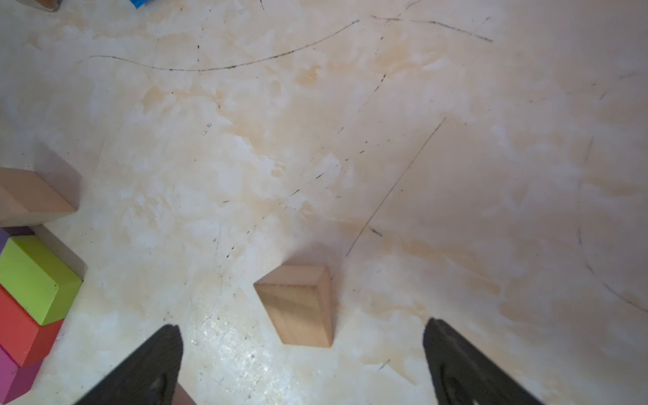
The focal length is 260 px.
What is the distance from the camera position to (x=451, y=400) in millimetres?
89

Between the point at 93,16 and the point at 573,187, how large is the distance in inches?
13.31

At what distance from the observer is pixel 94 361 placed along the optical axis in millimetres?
172

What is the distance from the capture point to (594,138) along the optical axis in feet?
0.46

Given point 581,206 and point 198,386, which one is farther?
point 198,386

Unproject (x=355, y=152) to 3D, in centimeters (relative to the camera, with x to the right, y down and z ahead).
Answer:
(1.7, -2.8, 15.4)

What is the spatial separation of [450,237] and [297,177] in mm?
90

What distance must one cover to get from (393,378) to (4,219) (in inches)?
10.24

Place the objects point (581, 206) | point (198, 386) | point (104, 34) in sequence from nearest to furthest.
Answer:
point (581, 206)
point (198, 386)
point (104, 34)

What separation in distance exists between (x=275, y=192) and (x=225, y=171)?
0.04 meters

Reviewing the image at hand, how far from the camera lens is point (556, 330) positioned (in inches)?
5.47

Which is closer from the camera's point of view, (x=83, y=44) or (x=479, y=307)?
(x=479, y=307)

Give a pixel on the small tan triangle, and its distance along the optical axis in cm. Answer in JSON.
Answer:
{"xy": [296, 307], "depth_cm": 12.8}

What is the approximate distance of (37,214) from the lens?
0.16 meters

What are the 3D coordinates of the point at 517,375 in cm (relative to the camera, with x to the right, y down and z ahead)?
(9.4, 7.9, 14.0)

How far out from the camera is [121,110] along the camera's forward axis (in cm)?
17.8

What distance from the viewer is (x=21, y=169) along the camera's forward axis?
0.19 meters

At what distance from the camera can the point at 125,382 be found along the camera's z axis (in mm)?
66
